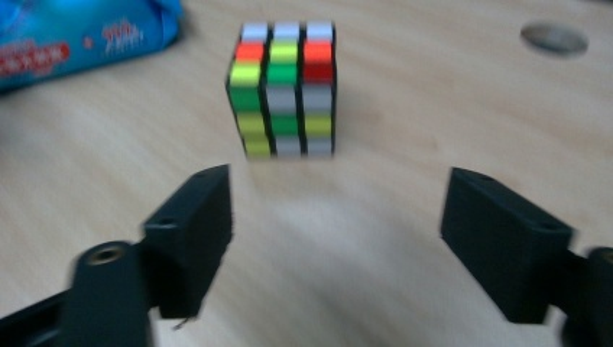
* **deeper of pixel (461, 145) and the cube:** pixel (461, 145)
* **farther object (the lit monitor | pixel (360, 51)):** not in the image
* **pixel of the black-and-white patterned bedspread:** black-and-white patterned bedspread not visible
